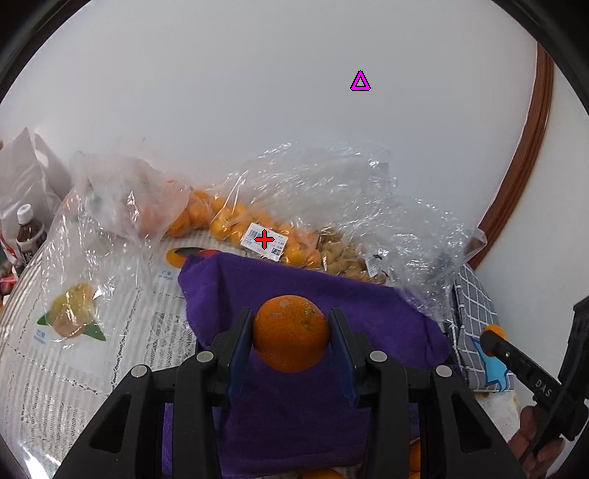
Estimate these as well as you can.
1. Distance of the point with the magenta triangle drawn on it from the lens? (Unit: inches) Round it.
11 in or so.
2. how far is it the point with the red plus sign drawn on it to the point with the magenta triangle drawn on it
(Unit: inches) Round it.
Close to 12 in.
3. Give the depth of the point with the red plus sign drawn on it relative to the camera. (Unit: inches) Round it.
Approximately 12 in.
